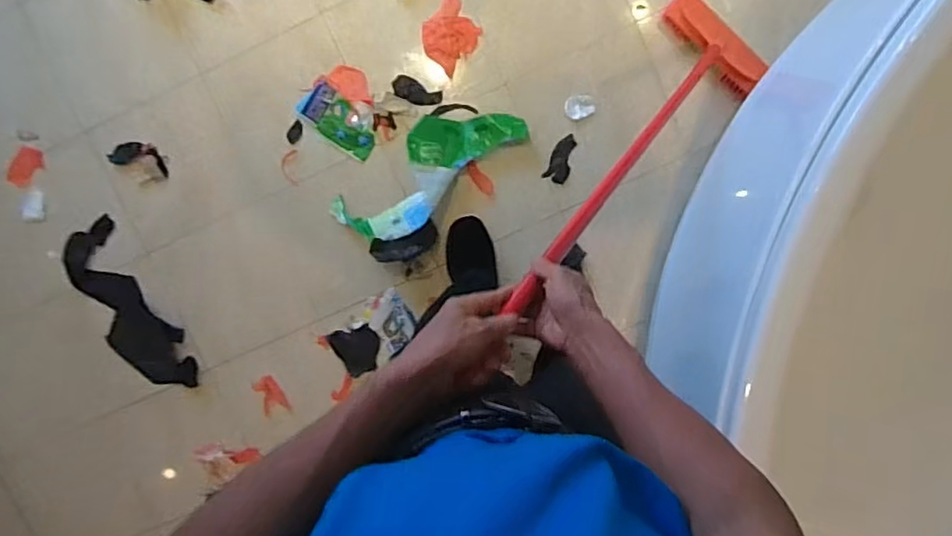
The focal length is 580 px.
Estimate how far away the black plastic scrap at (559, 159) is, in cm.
129.9
